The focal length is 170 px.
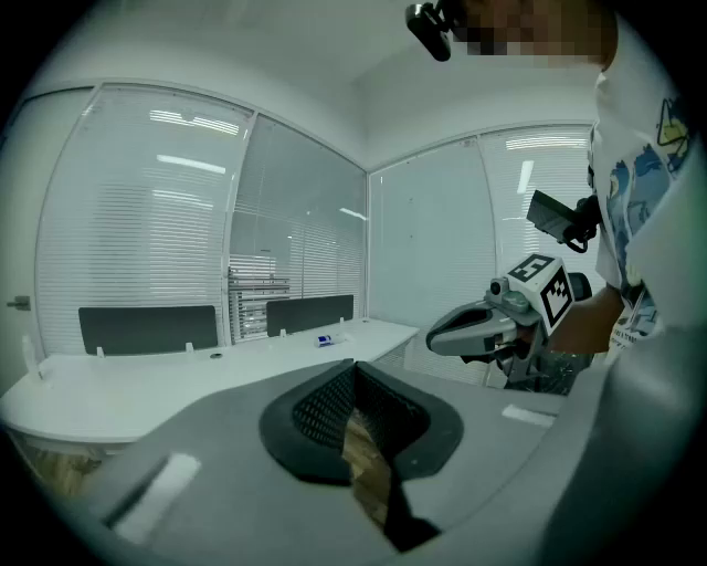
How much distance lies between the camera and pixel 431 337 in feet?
0.636

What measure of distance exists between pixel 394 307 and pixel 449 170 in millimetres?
1283

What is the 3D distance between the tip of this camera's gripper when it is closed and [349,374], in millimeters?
17

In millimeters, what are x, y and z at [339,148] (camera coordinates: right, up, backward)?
(-126, 1282, -1367)

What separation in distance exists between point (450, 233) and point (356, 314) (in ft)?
3.576

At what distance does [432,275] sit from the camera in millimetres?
1252

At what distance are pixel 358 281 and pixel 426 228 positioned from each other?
0.791 m

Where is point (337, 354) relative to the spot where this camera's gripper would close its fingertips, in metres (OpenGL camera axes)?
(-0.090, -0.344, -0.743)

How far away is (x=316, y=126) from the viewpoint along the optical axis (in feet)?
3.870

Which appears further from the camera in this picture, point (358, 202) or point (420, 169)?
point (358, 202)

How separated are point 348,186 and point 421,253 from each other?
0.955 m

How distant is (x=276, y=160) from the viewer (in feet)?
3.283

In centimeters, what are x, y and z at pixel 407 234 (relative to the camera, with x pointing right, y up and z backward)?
(47.9, 40.5, -140.4)

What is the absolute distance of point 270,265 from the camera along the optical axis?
1.022 m

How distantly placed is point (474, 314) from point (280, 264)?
1103 mm

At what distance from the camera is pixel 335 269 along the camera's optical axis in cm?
141.7

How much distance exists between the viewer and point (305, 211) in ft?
3.930

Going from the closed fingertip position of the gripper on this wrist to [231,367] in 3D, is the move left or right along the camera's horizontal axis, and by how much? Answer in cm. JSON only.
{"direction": "left", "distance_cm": 56.4}

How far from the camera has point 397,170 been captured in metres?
1.451

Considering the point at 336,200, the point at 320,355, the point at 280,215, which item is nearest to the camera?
the point at 320,355

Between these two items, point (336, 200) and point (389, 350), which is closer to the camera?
point (389, 350)

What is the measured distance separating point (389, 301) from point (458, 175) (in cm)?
124.2

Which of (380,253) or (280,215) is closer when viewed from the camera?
(280,215)

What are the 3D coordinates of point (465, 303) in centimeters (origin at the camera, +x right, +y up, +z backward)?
(82.4, -16.6, -107.7)

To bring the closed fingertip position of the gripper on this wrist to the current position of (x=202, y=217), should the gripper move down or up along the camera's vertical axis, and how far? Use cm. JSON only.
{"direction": "up", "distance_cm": 40.6}

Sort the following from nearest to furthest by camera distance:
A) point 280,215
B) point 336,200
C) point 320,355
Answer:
point 320,355 → point 280,215 → point 336,200

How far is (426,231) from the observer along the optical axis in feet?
4.200
